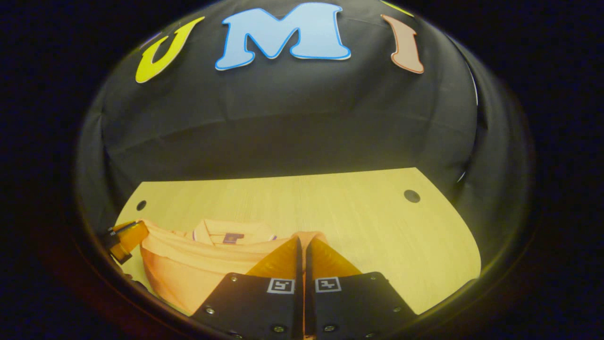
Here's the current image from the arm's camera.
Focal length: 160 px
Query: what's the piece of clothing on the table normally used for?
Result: it's worn on the upper body as a shirt.
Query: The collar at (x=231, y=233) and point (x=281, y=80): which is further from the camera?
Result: point (x=281, y=80)
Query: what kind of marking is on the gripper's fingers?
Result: small black and white square tags
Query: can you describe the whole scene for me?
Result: a gripper is in front of a light wooden table with an orange collared shirt on it. another gripper seems to be at the left edge of the table, by the shirt. behind it all is a dark cloth backdrop with big colourful letters on it.
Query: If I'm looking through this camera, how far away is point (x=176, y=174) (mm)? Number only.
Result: 400
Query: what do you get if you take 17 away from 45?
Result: 28
